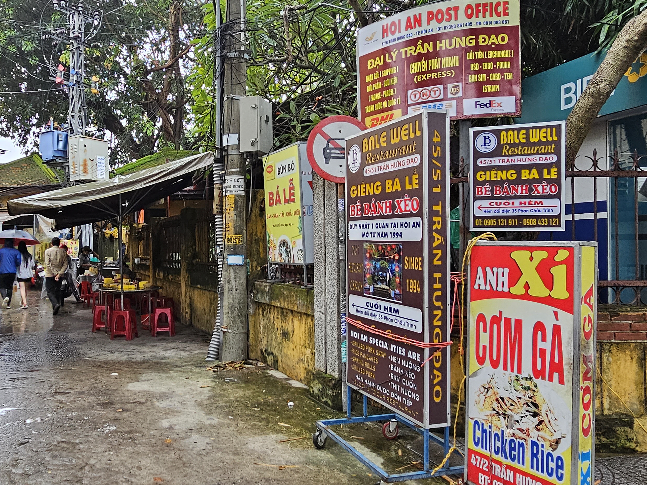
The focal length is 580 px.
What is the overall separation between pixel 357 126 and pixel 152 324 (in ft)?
18.7

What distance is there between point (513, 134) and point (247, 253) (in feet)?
13.0

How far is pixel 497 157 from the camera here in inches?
164

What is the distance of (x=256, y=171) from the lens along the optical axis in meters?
8.07

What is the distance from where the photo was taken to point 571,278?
302 centimetres

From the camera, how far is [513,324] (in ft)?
10.8

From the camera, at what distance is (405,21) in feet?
16.2

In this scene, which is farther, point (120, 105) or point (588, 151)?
point (120, 105)

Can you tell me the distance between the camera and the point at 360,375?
432cm

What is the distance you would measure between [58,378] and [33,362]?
107 centimetres

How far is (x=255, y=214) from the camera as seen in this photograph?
24.6ft

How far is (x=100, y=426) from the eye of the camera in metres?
4.56

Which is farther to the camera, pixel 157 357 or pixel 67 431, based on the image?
pixel 157 357

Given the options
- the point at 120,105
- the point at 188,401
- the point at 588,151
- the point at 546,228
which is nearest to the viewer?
the point at 546,228

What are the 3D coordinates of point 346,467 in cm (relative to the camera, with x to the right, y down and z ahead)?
(15, 154, 400)

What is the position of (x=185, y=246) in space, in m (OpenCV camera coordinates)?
(-2.42, 0.07, 9.94)

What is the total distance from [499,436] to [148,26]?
19.2m

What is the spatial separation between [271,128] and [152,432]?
401cm

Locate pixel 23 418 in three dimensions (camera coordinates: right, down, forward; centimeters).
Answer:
(-257, 152, 468)

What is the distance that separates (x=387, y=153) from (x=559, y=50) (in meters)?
4.54

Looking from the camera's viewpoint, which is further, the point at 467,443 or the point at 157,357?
the point at 157,357

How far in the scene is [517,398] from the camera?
10.7 ft

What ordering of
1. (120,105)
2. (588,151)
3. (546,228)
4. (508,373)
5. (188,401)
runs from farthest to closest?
(120,105), (588,151), (188,401), (546,228), (508,373)
